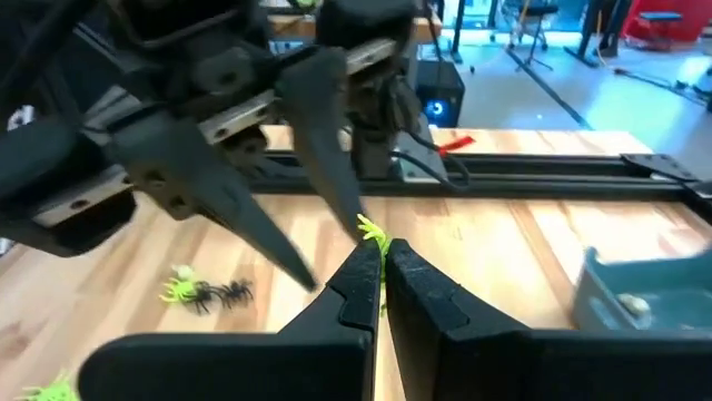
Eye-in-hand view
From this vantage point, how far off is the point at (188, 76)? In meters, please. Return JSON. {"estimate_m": 0.138}
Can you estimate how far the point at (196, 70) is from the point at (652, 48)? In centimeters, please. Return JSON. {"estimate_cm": 486.6}
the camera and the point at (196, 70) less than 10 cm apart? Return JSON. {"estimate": false}
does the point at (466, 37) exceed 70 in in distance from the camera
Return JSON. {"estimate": true}
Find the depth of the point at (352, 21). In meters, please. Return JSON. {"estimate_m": 0.152}
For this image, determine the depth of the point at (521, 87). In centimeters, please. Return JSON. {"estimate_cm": 306.4}
